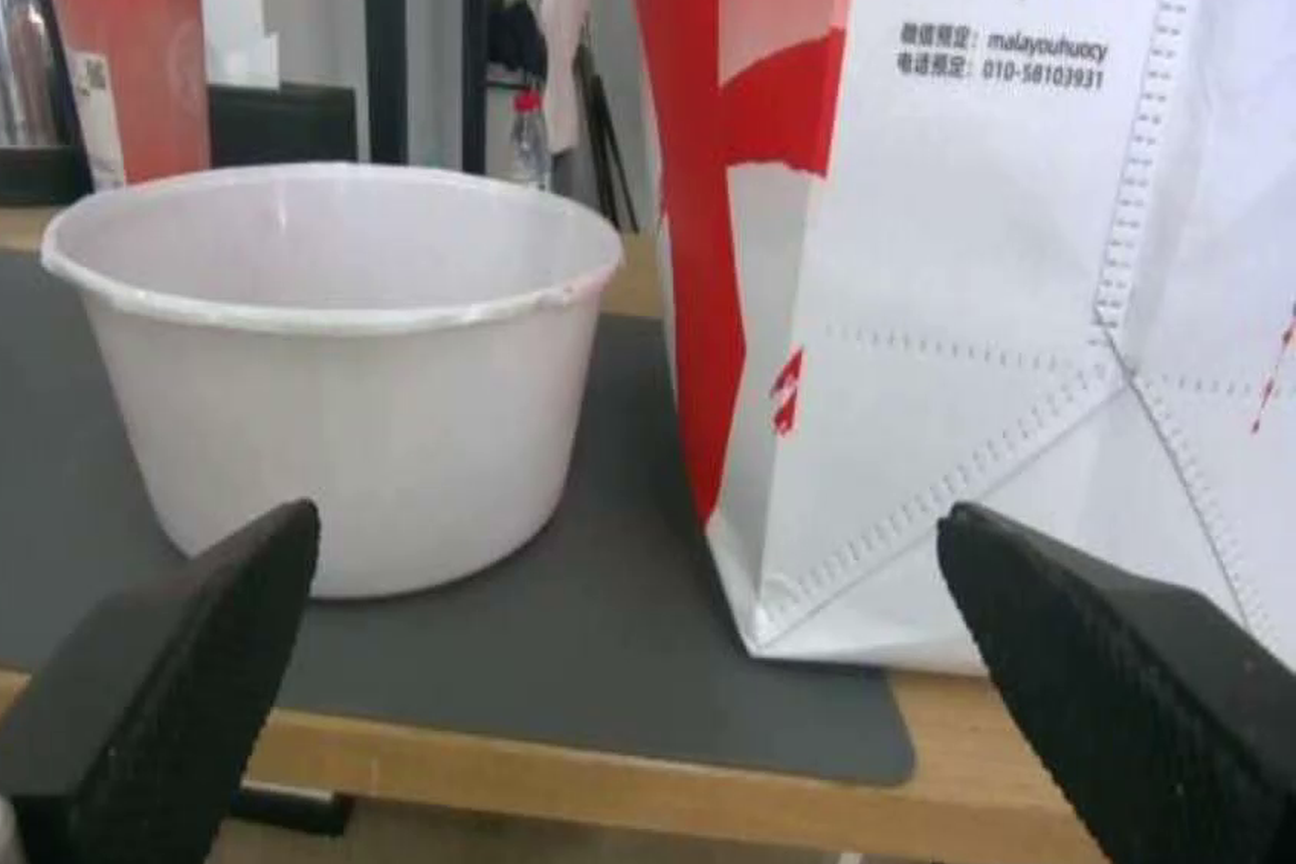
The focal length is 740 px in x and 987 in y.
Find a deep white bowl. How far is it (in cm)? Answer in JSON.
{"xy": [336, 354], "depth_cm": 26.4}
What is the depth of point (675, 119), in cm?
30.6
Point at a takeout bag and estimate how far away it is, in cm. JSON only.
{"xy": [991, 313], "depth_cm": 27.1}
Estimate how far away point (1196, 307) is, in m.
0.263
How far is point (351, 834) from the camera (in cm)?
122.2
